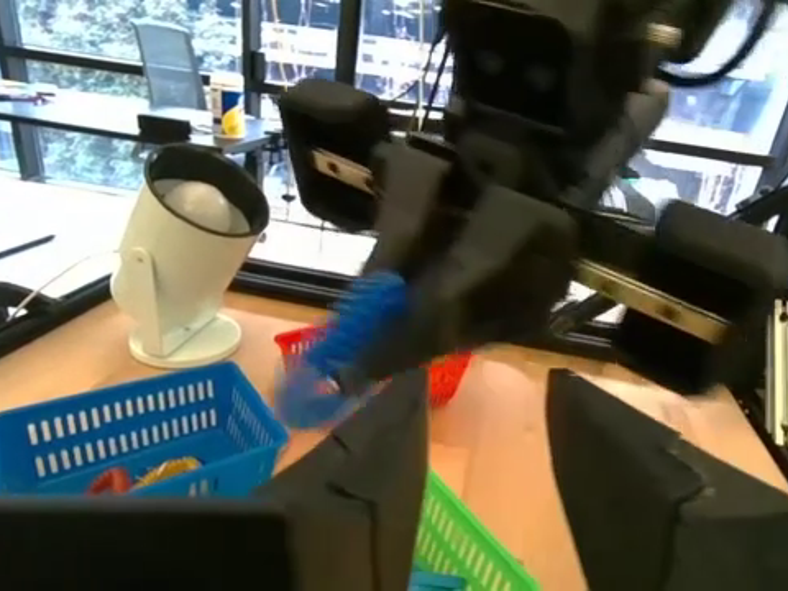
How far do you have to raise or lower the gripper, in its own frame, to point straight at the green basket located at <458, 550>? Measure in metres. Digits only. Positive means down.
0.192

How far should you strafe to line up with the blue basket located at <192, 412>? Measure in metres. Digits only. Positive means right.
-0.202

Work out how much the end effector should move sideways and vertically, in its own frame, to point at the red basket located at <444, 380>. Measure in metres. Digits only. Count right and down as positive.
-0.005, 0.180

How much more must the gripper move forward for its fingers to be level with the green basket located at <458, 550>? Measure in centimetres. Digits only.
14.9

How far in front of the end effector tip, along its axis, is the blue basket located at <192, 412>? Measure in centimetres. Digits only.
26.1

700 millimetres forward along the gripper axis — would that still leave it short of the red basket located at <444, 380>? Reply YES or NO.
NO.

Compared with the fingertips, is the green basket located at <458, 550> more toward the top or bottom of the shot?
Bottom.

